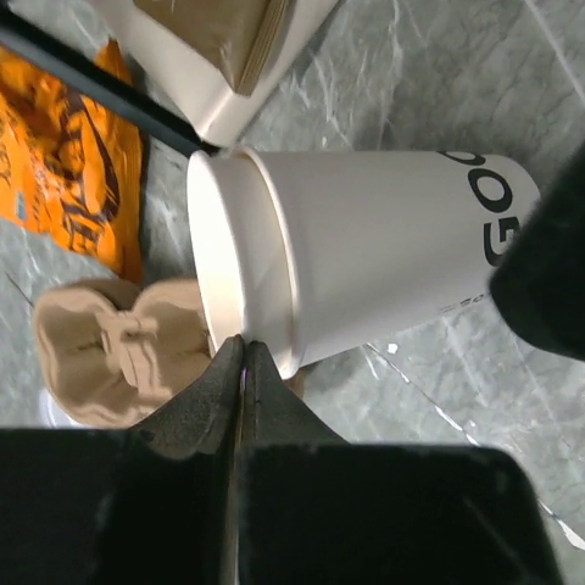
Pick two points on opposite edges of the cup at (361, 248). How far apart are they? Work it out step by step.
Real size ≈ 6.9 cm
Edge pixels: (361, 342), (363, 152)
Size in pixels = sqrt((363 - 361)^2 + (342 - 152)^2) = 190 px
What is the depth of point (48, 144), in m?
0.343
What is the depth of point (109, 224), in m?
0.341
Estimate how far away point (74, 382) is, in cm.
37.2
